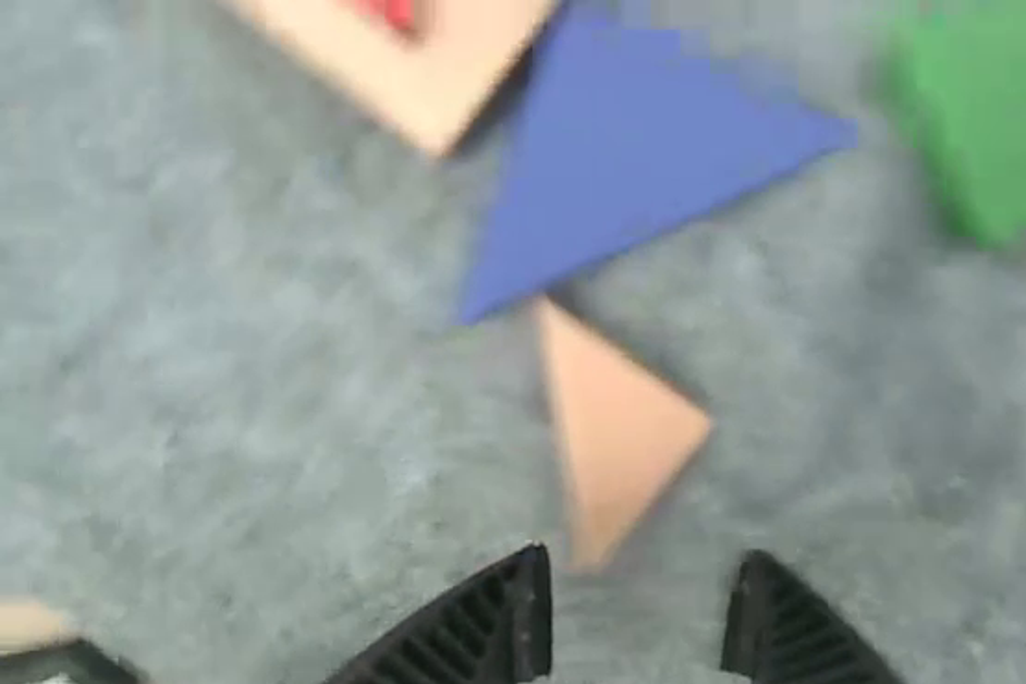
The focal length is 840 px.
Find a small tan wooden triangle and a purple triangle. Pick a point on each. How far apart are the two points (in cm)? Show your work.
Small tan wooden triangle: pixel (625, 429), depth ≈ 14.2 cm
Purple triangle: pixel (638, 137), depth ≈ 12.7 cm
Gap across the image ≈ 4.4 cm
Depth gap = 14.2 - 12.7 = 1.5 cm
Straight-line distance = sqrt(gap across the image^2 + depth gap^2) = sqrt(4.4^2 + 1.5^2) = 4.6 cm
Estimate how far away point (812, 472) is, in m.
0.153
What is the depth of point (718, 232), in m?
0.137
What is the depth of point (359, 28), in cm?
11.6
